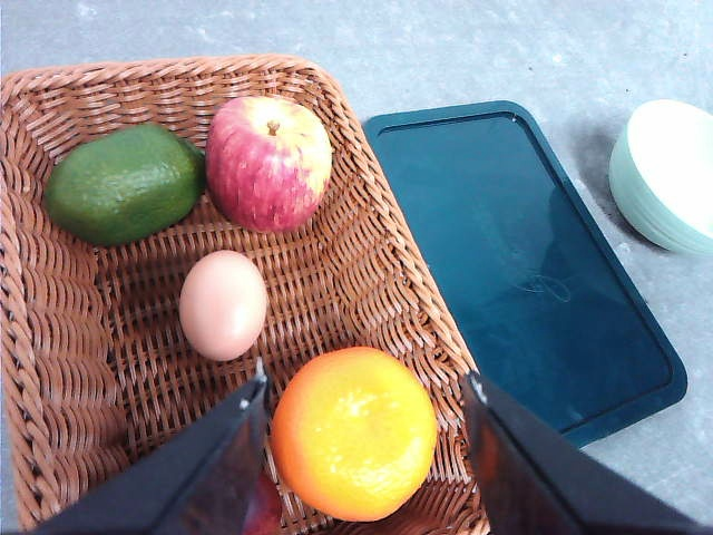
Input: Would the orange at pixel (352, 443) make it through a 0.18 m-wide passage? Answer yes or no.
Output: yes
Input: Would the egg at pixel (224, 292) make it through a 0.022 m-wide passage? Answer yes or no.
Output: no
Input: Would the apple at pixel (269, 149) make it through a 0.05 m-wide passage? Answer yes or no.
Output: no
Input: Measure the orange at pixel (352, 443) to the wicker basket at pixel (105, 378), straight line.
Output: 0.129 m
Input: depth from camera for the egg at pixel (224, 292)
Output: 0.254 m
